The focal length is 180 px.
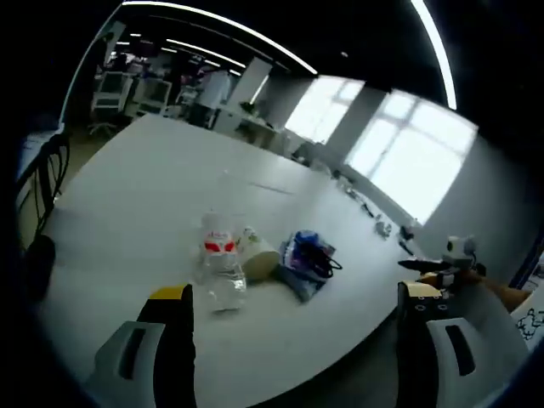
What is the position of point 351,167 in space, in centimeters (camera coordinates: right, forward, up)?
(107.1, 294.2, 73.7)

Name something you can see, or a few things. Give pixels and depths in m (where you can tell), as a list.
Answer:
- paper cup [257, 255]: 0.265 m
- blue plastic packet [303, 257]: 0.383 m
- clear plastic bottle [219, 270]
- white table [144, 178]: 0.324 m

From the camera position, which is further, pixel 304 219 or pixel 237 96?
pixel 237 96

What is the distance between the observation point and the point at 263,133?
140.02 inches

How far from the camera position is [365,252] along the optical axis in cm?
65.1

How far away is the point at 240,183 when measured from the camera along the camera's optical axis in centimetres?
57.8

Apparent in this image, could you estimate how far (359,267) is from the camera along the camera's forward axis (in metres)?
0.525

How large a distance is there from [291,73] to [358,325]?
6.302 meters

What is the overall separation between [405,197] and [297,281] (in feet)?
8.230

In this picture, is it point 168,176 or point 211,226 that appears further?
point 168,176

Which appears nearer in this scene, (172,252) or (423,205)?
(172,252)

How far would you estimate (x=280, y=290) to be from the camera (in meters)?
0.302

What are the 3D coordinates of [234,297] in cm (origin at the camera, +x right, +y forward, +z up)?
(-8.1, 23.1, -12.8)

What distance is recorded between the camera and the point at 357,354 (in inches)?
9.28

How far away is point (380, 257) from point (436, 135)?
2.464m

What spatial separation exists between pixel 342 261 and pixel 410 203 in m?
2.246

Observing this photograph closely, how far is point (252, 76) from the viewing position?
4375mm

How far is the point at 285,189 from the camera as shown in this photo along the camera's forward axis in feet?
2.475
